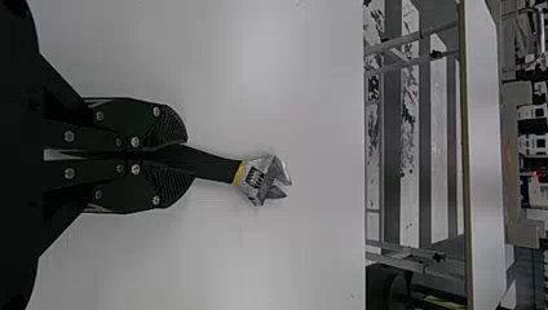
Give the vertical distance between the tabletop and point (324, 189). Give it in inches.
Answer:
0.0 in.
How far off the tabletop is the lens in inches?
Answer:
8.1 in.
